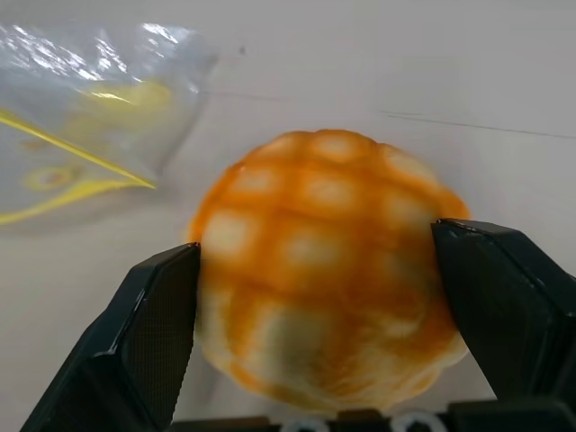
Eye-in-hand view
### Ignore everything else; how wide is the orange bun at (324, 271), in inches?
2.3 in

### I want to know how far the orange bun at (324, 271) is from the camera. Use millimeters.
78 mm

